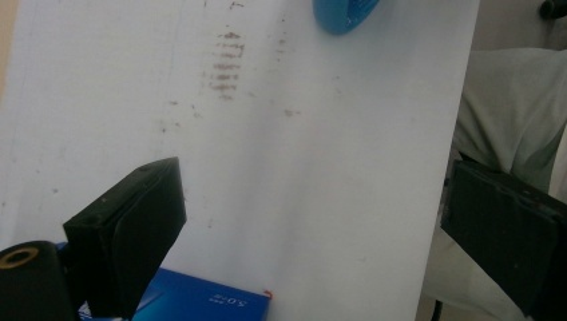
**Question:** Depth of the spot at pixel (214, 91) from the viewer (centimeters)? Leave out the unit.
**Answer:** 30.9

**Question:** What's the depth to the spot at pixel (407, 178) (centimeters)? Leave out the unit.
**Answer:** 28.4

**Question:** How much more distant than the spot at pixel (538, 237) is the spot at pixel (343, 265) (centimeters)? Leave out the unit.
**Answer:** 22.8

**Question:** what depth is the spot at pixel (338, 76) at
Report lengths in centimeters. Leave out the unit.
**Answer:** 29.4

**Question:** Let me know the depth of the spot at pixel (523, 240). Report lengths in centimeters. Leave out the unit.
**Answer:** 6.5

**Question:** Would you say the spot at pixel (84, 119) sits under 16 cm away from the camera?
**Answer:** No.

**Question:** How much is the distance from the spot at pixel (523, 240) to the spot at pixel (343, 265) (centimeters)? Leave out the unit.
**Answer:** 24.1

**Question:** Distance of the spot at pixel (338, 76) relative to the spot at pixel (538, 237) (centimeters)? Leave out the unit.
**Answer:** 25.4

